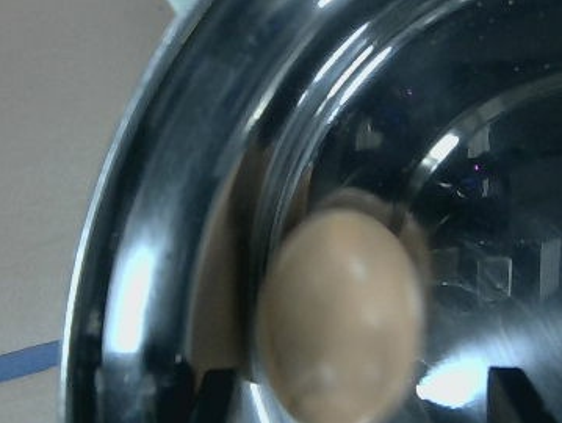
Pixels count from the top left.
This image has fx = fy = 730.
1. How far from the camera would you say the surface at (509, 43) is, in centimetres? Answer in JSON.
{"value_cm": 18.7}
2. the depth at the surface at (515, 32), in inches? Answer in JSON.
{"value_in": 7.3}
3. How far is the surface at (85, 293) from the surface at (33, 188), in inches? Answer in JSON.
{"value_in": 5.7}
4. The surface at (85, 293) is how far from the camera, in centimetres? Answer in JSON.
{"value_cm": 14.1}
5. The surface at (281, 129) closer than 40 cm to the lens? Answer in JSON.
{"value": true}
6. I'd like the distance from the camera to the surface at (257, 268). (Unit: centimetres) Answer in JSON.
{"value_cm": 18.0}
